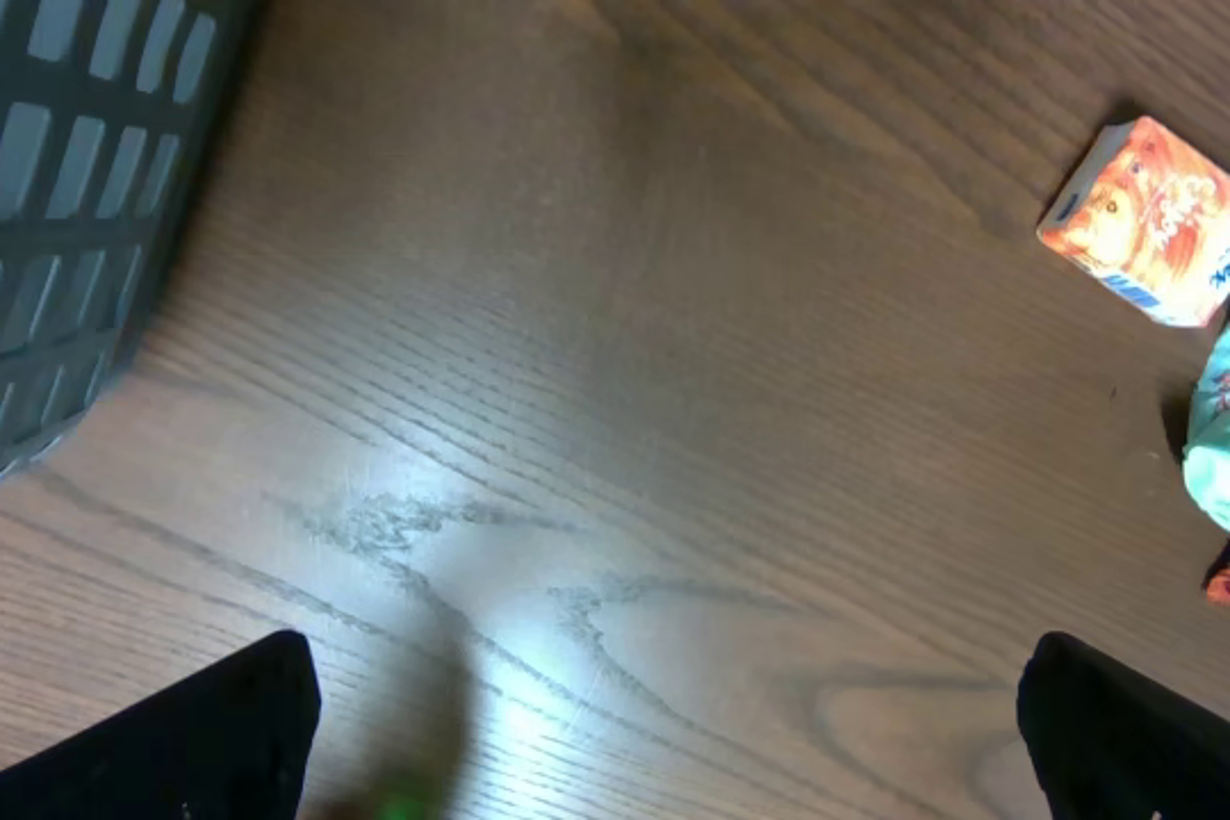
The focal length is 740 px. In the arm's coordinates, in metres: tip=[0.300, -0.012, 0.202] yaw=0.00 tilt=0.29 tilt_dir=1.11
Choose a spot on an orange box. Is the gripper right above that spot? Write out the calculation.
Orange box: at (1158, 224)
Spot straight below the gripper: (594, 393)
Error right in the image ≈ 0.216 m
Error up in the image ≈ 0.069 m
Image right, in the arm's axes = (cos(yaw), sin(yaw)) = (cos(0.00), sin(0.00)) = (1.000, 0.000)
Image up, in the arm's axes = (-sin(yaw), cos(yaw)) = (0.000, 1.000)
Move = error right × image right + error up × image up = 0.216 × (1.000, 0.000) + 0.069 × (0.000, 1.000) = (0.216, 0.069) m
New position = tip + move = (0.300, -0.012) + (0.216, 0.069) = (0.516, 0.057) m
Length of the move = √(0.216² + 0.069²) = 0.227 m
Lined up (within 0.02 m)? 0.227 ≥ 0.02, so no
